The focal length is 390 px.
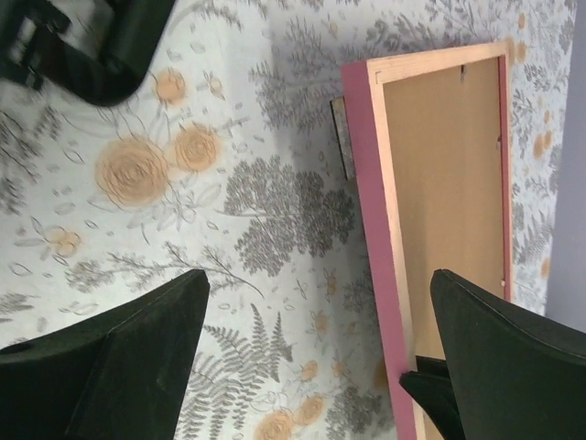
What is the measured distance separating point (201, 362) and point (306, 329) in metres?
0.10

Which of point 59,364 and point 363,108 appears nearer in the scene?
point 59,364

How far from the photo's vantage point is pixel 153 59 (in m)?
0.22

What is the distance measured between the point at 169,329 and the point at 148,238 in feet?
0.47

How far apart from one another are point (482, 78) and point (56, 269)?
0.42 meters

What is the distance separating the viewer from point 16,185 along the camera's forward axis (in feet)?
0.67

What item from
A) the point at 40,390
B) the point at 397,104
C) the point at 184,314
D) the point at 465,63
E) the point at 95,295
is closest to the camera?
the point at 40,390

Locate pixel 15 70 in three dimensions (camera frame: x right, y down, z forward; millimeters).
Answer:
(-104, -56, 157)

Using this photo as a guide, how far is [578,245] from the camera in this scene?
711 mm

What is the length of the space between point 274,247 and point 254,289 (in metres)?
0.04

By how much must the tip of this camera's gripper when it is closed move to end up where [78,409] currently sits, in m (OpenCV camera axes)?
(-0.049, 0.014, -0.075)

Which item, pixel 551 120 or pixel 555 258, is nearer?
pixel 551 120

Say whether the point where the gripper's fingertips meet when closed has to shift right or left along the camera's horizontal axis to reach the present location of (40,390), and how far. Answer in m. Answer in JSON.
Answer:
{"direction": "left", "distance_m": 0.050}

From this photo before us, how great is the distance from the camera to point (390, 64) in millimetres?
248

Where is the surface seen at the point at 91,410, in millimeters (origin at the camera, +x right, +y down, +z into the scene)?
(-38, 36, 77)

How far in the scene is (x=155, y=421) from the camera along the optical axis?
0.10 metres

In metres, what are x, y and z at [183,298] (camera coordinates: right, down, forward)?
(-0.033, 0.024, 0.124)

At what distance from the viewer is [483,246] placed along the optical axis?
1.499 ft

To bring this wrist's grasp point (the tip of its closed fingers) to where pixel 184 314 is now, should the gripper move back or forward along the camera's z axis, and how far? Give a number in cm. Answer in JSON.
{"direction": "back", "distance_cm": 2.3}

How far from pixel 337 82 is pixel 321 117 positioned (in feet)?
0.11

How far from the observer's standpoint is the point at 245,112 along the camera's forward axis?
0.27m

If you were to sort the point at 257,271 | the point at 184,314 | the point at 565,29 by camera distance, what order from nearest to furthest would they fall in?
1. the point at 184,314
2. the point at 257,271
3. the point at 565,29

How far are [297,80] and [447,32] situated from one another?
0.711 feet

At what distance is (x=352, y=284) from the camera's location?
1.195ft

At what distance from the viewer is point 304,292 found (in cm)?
33.0

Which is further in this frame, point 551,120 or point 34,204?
point 551,120

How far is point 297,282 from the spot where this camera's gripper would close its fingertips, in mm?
177
